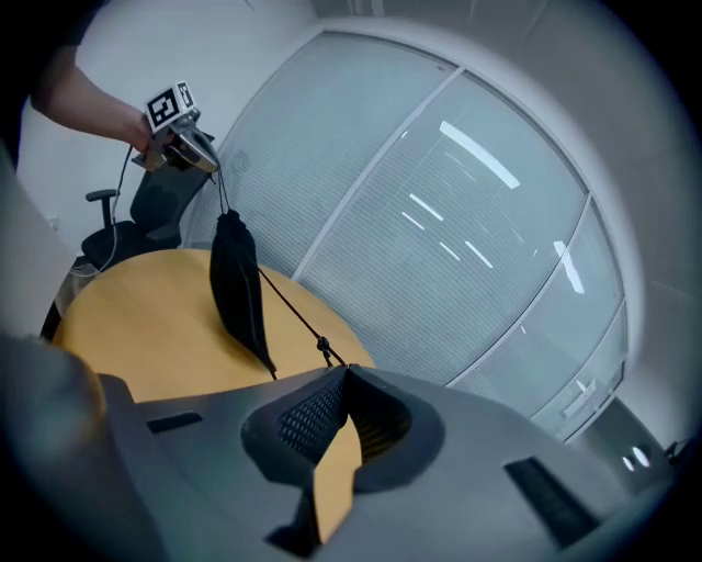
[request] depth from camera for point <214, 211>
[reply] Somewhere near 0.93m.
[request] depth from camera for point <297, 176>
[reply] Somewhere near 0.76m.
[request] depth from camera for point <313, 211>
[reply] Somewhere near 0.78m.
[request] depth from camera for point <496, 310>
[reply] Somewhere near 0.67m.
